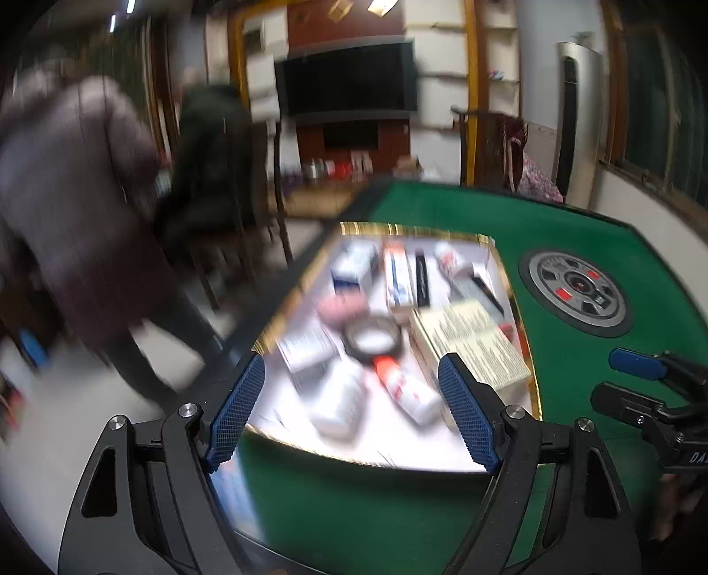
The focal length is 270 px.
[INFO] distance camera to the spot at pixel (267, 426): 7.7 inches
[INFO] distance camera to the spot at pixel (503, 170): 46.5 inches
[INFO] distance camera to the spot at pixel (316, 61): 66.7 inches
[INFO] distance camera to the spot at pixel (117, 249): 19.6 inches
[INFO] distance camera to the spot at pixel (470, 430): 3.0 inches
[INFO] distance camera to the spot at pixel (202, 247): 45.0 inches
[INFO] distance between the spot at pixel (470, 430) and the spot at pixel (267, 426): 6.9 inches
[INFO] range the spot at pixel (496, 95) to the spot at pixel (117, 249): 97.3 inches
